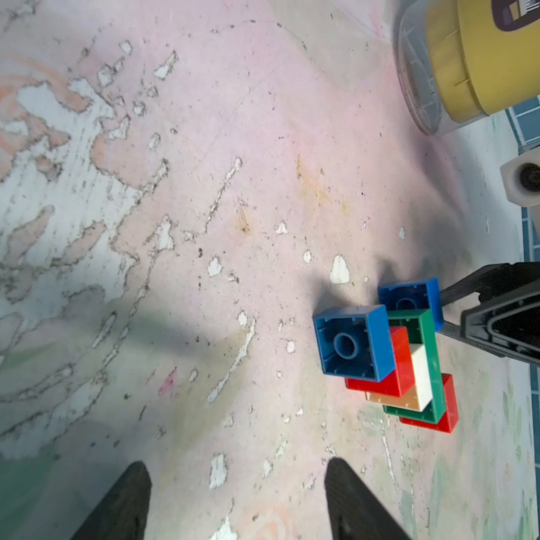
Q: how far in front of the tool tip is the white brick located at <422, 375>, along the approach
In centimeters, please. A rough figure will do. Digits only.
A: 7
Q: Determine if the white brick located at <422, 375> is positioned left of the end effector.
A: No
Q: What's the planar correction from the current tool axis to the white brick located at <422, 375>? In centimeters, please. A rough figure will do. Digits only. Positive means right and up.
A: [10, -3]
